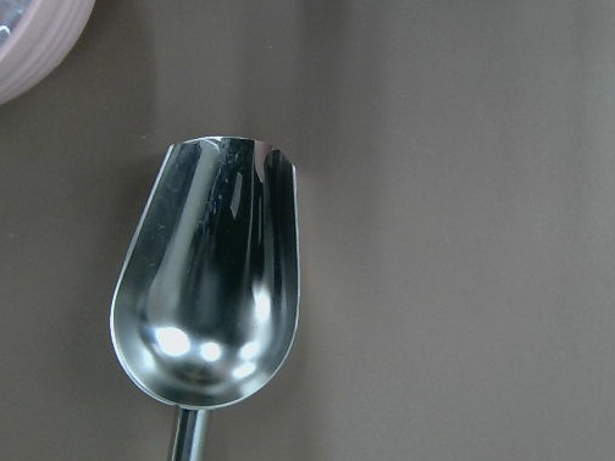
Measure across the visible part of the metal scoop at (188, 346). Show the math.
True size ~ 9.1 cm
Endpoints: (114, 346), (291, 346)
Size in pixels = 291 - 114 = 177 px
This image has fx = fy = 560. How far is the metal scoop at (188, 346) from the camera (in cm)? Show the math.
Distance = focal length * true size / size in pixels = 560 * 9.1 / 177 = 28.8 cm
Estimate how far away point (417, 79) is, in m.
0.315
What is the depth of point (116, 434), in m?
0.343
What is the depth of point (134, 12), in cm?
31.6
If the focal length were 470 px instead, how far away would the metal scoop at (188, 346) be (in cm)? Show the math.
Distance = focal length * true size / size in pixels = 470 * 9.1 / 177 = 24.2 cm
